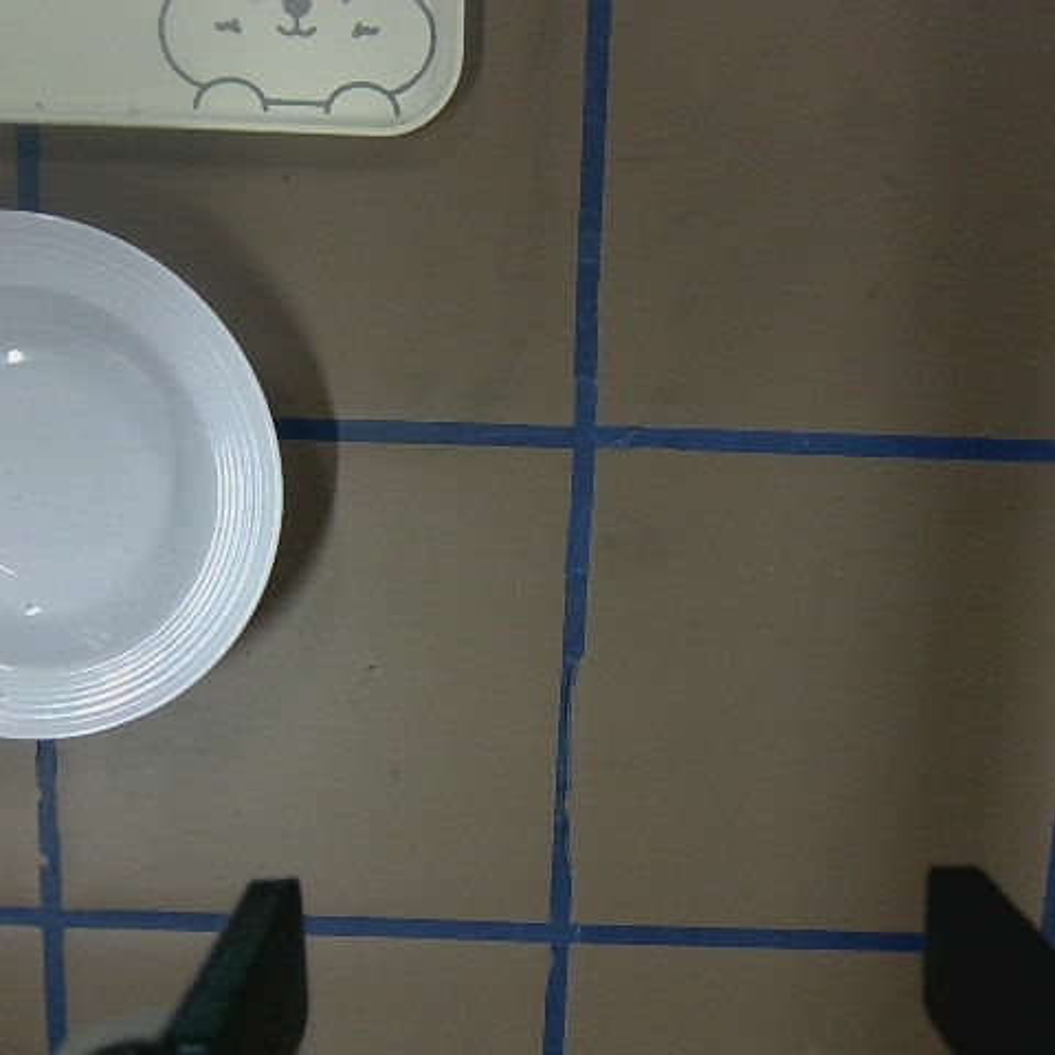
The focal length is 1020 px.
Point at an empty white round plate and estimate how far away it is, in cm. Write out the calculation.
Pixel: (34, 471)
Opposite edges: (53, 216), (53, 737)
Span in pixels = 737 - 216 = 521 px
True span ~ 22.1 cm
Distance from the camera = focal length * true span / span in pixels = 1020 * 22.1 / 521 = 43.3 cm
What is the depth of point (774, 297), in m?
0.447
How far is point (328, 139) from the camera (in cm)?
43.4
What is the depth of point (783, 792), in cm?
48.0
